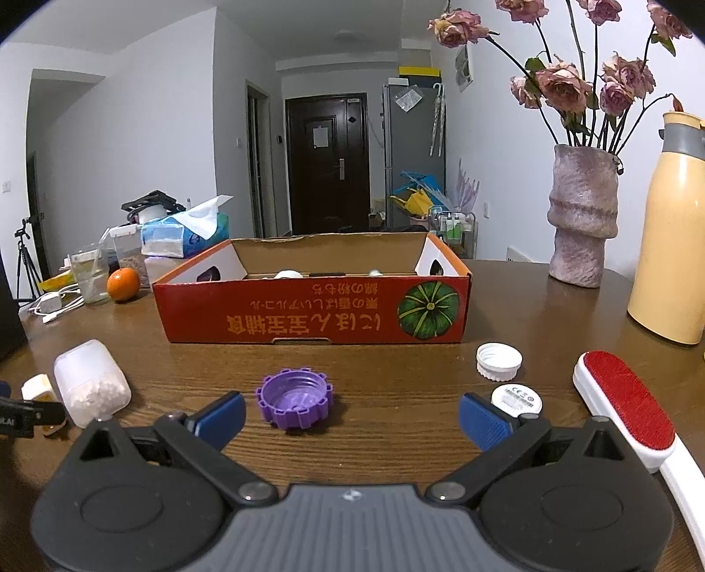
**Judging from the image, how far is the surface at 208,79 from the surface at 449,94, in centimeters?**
Approximately 205.8 cm.

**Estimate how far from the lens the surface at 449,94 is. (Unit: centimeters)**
Approximately 221.2 cm.

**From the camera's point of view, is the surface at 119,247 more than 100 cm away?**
No.

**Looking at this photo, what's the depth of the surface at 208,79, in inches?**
Approximately 80.0 in.

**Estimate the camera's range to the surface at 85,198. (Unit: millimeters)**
Approximately 2432 mm.

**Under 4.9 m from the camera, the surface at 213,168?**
Yes.

